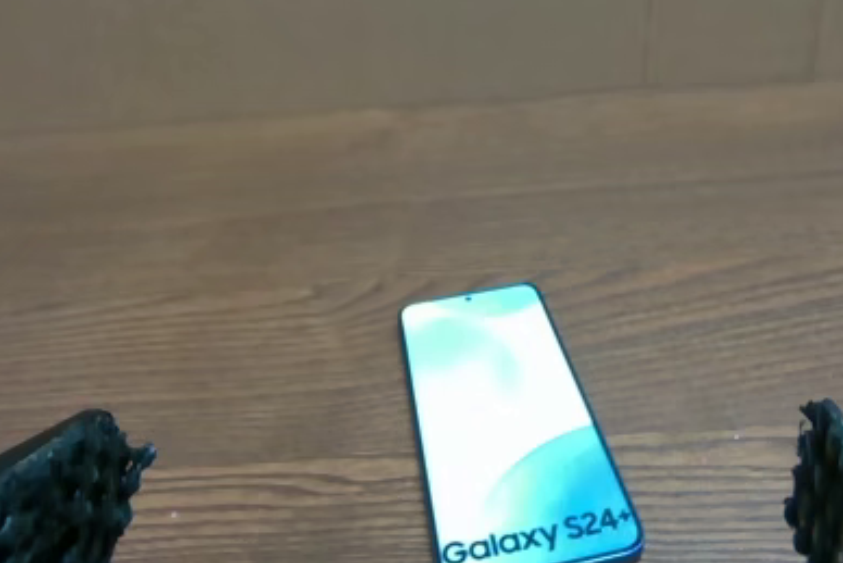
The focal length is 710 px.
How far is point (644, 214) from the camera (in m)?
0.45
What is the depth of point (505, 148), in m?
0.54
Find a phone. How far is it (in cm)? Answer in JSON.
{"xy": [533, 514], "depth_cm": 26.2}
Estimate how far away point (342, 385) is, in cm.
34.0
